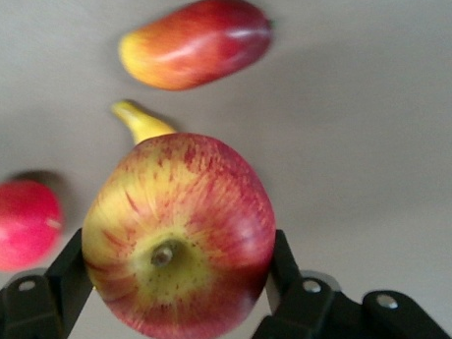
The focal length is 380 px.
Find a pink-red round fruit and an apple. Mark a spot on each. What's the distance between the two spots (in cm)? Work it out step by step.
Pink-red round fruit: at (11, 224), depth ≈ 30.7 cm
Apple: at (179, 222), depth ≈ 12.1 cm
Offset across the image ≈ 15.8 cm
Depth offset = 30.7 − 12.1 = 18.6 cm
Straight-line distance = √(offset across the image² + depth offset²) = √(15.8² + 18.6²) = 24.4 cm
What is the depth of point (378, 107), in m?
0.370
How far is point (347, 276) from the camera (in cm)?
42.5
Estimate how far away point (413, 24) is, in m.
0.349
